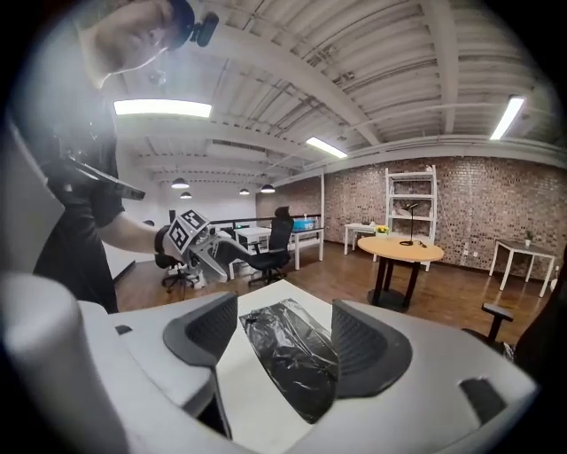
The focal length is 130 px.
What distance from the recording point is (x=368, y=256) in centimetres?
293.7

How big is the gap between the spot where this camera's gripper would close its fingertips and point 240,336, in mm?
396

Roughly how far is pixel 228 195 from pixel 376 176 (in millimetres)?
5987

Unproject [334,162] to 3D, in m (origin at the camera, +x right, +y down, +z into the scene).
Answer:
(1.548, -2.105, 3.858)

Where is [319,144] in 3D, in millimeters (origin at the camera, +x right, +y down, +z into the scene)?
(630, -1589, 2219)

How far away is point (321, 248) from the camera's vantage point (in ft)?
9.557

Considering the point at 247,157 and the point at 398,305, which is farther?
the point at 247,157

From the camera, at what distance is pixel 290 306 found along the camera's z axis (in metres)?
0.498

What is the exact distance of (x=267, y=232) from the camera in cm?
245.2

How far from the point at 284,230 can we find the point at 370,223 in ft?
8.103

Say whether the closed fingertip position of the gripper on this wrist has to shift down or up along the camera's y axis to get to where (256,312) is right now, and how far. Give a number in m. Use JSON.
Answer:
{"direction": "down", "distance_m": 0.265}

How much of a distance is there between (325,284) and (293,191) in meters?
4.314

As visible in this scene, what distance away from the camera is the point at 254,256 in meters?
1.946

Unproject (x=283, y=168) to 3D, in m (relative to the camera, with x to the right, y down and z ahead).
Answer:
(-0.110, -2.454, 5.188)

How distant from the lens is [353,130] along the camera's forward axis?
96.16 inches

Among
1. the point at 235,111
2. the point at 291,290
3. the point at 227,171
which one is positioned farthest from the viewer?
the point at 227,171

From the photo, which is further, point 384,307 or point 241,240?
point 241,240

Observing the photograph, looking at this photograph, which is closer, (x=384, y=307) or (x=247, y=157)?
(x=384, y=307)

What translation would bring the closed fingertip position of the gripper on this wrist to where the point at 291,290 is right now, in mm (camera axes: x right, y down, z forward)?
(33, 245, 506)

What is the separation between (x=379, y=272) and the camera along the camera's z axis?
4.216ft

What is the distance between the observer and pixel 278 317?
432 millimetres

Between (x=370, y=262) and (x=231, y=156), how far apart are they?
4.294 meters

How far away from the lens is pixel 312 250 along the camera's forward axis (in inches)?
146.77

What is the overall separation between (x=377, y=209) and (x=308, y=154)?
8.187 ft

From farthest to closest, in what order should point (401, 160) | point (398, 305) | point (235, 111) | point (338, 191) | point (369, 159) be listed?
point (338, 191), point (369, 159), point (401, 160), point (235, 111), point (398, 305)

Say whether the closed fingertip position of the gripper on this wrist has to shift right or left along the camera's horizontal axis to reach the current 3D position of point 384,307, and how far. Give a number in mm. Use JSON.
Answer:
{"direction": "right", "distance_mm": 1172}

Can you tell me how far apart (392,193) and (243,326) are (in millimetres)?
3431
